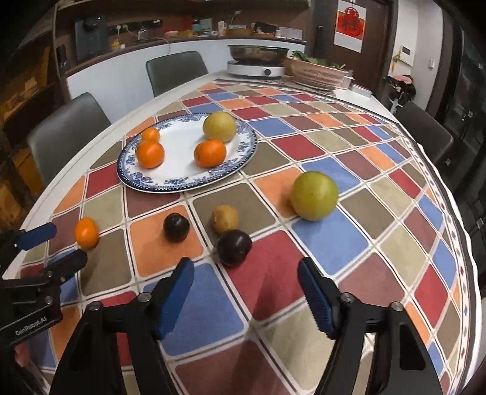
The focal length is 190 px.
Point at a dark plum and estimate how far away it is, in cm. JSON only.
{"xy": [234, 248], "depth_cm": 14.4}
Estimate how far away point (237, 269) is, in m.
0.16
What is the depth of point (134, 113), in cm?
40.0
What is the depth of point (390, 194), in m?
0.22
